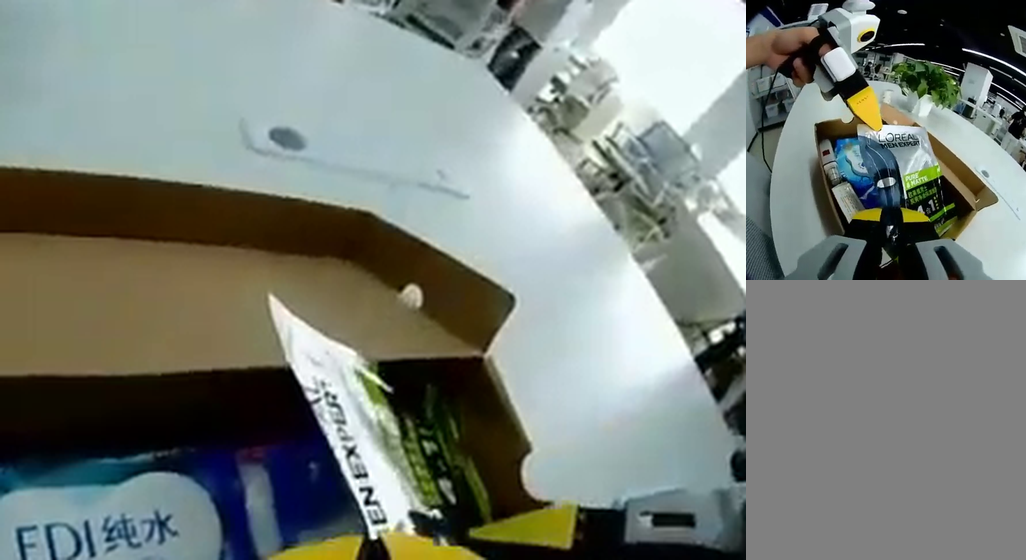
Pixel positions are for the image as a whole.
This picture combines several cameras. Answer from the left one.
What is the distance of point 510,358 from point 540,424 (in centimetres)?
6.8

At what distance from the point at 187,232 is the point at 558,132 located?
179.69 inches

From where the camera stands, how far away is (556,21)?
10.263 feet

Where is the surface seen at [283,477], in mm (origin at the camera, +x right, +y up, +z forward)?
(-43, -94, 216)

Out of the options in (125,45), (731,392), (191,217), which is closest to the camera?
(191,217)

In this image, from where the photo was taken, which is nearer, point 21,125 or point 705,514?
point 705,514

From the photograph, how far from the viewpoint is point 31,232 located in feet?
0.790

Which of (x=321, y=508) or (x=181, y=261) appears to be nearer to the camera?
(x=321, y=508)

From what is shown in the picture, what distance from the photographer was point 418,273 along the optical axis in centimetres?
32.8

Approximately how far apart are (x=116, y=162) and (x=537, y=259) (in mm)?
484

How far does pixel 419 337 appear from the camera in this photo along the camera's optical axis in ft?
0.879

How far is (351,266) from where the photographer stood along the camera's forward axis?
36.1 cm

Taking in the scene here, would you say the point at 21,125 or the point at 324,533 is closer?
the point at 324,533

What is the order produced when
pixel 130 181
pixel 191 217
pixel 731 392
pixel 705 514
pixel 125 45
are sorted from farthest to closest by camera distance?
1. pixel 731 392
2. pixel 125 45
3. pixel 191 217
4. pixel 130 181
5. pixel 705 514

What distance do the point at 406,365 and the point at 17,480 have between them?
0.194 meters

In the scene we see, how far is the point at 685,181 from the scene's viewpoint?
3.564 m

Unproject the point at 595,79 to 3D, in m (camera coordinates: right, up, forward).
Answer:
(2.144, 1.994, 4.120)

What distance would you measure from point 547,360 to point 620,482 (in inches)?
5.80

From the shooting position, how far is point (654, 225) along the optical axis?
3.749 metres

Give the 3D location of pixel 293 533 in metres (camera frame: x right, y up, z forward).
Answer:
(-0.037, -0.115, 0.199)

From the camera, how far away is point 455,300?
0.988 ft

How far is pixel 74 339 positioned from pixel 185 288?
0.079m

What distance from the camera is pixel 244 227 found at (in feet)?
1.053
